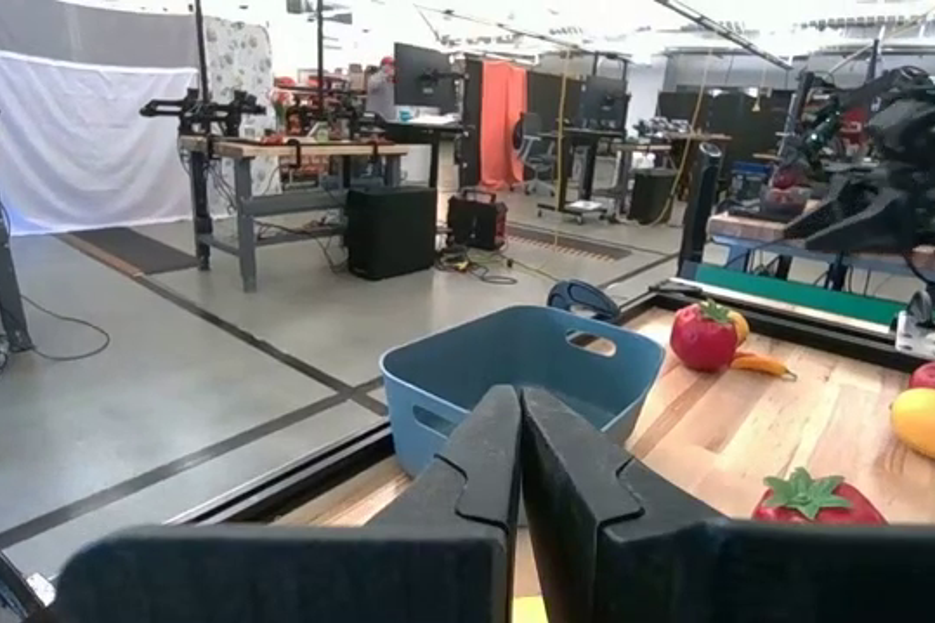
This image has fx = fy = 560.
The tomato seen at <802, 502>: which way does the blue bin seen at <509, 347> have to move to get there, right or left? Right.
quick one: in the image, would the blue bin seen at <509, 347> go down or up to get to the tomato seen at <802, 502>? Down.
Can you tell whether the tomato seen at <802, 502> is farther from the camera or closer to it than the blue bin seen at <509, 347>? Closer.
